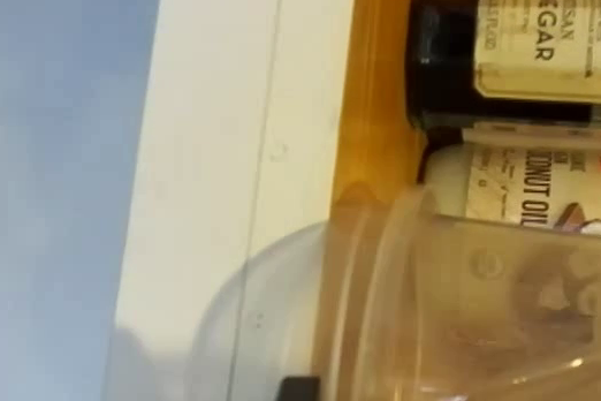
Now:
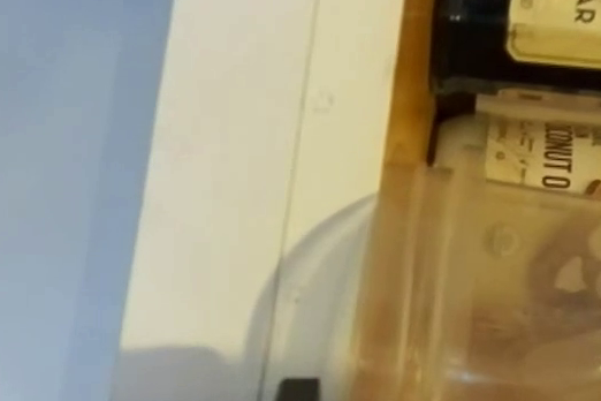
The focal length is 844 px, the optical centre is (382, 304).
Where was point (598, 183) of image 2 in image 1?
[575, 206]
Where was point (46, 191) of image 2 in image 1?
[82, 227]
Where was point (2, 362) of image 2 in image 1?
[45, 387]
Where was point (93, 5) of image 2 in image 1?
[122, 52]
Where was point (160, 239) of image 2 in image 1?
[142, 274]
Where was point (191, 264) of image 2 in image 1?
[168, 295]
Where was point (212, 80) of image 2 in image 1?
[184, 134]
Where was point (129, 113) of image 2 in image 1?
hidden
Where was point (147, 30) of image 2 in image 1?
hidden
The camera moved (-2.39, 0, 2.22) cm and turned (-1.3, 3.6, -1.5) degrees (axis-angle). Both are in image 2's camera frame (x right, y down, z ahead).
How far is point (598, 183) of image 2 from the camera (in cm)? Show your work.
Match in image 1: (575, 206)
Lens distortion: small
Without the rotation = (575, 206) rotated by (1.3, -3.6, 1.5) degrees = (523, 192)
Parallax in x = 523 - 598 = -75 px
Pixels from centre = 523 - 382 = 141 px
Depth = (focal length * move right - pixels from centre * move ahead) / parallax = (844 * (-2.39) - 141 * 2.22) / (-75) = (-2017.16 - 313.02) / (-75) = -2330.18 / (-75) = 31.1 cm
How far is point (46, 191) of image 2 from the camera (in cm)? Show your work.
Match in image 1: (82, 227)
Lens distortion: small
Without the rotation = (82, 227) rotated by (1.3, -3.6, 1.5) degrees = (22, 197)
Parallax in x = 22 - 46 = -24 px
Pixels from centre = 22 - 382 = -360 px
Depth = (focal length * move right - pixels from centre * move ahead) / parallax = (844 * (-2.39) - (-360) * 2.22) / (-24) = (-2017.16 - (-799.2)) / (-24) = -1217.96 / (-24) = 50.7 cm
